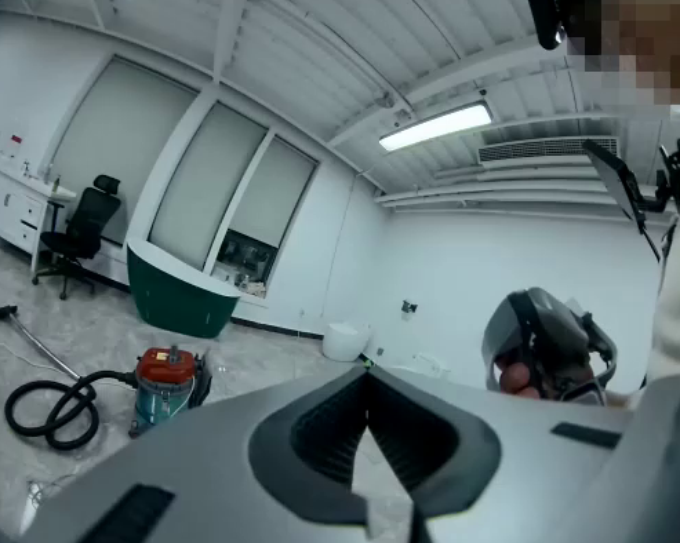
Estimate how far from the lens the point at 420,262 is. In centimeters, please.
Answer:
275.2
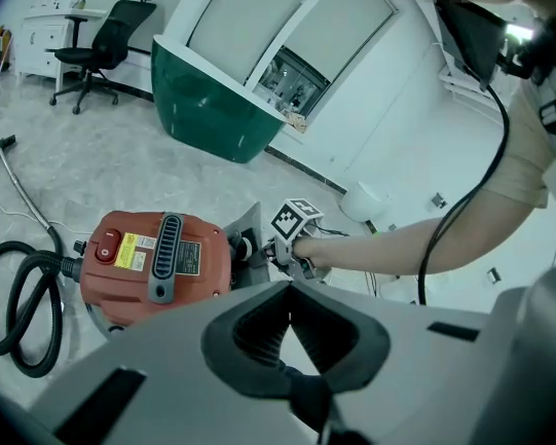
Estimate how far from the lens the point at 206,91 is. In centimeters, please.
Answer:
74.5
